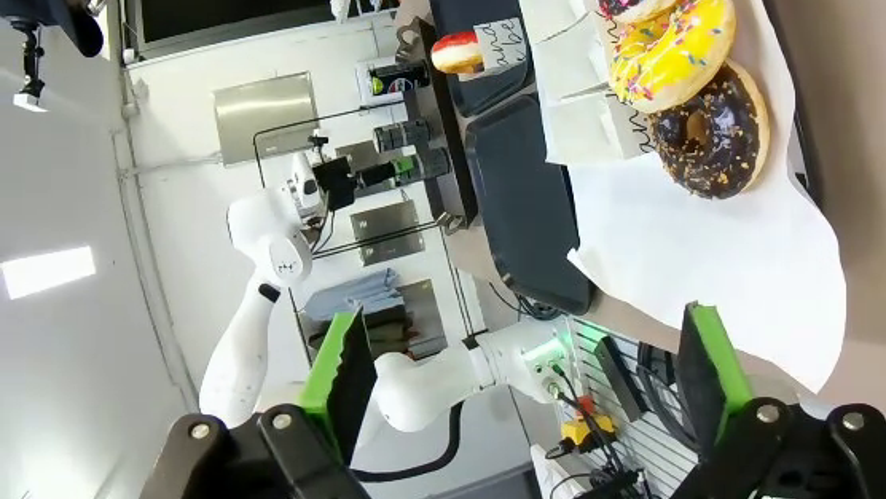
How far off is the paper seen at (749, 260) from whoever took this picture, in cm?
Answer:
Maybe 36.1 cm.
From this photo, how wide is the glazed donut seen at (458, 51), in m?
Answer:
I'd put it at 0.048 m.
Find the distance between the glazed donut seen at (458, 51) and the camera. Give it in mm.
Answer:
646 mm or so.
